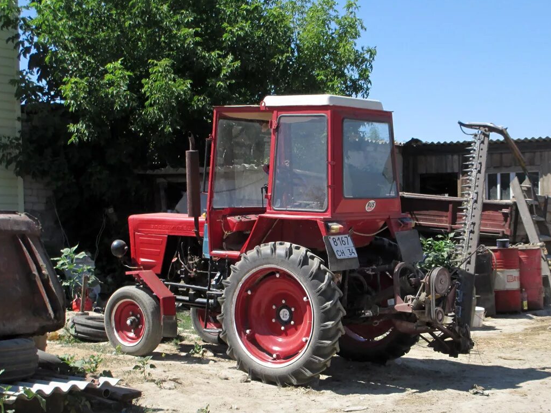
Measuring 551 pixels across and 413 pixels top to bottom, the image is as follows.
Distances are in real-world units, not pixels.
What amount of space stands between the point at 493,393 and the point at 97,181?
7.93 metres

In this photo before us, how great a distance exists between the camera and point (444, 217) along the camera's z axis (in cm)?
1205

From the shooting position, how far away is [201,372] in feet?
21.9

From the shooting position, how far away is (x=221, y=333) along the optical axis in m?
6.61

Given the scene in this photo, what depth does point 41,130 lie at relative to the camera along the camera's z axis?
38.5ft

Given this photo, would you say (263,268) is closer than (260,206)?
Yes

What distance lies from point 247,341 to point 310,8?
28.7 feet

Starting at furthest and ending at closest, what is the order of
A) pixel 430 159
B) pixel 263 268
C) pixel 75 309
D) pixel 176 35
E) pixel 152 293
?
pixel 430 159 → pixel 176 35 → pixel 75 309 → pixel 152 293 → pixel 263 268

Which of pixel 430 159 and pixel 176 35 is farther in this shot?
pixel 430 159

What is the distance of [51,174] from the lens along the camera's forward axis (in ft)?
38.2

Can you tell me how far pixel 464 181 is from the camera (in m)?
15.3

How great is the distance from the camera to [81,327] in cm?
813

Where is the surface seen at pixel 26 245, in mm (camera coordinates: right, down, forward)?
(-1835, 288, 5020)

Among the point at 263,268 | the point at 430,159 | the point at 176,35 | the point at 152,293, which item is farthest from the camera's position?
the point at 430,159

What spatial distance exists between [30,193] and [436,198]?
722 cm

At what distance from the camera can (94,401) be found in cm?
461

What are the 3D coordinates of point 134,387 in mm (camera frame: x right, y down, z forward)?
(-1215, 1557, 5872)

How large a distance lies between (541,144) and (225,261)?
9902 mm

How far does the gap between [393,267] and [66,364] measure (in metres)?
3.16

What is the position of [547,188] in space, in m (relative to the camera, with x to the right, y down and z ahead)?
(5.84, -0.38, 14.65)

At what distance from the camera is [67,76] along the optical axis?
11439mm

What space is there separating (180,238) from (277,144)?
6.79ft

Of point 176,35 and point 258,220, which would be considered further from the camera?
point 176,35
